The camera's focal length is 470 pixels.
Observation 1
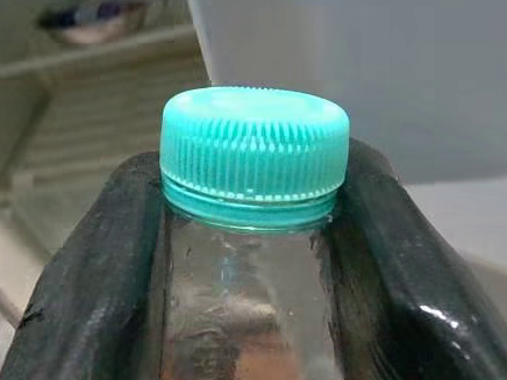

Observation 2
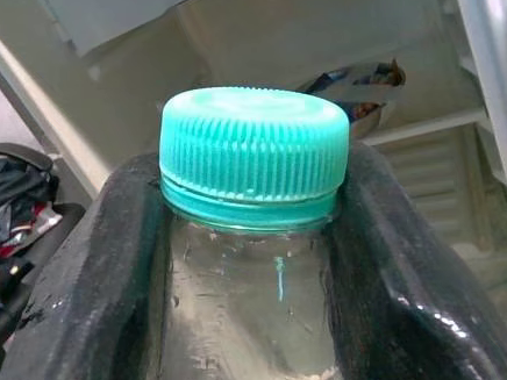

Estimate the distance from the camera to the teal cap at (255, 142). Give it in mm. 67
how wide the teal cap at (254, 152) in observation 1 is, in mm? 29
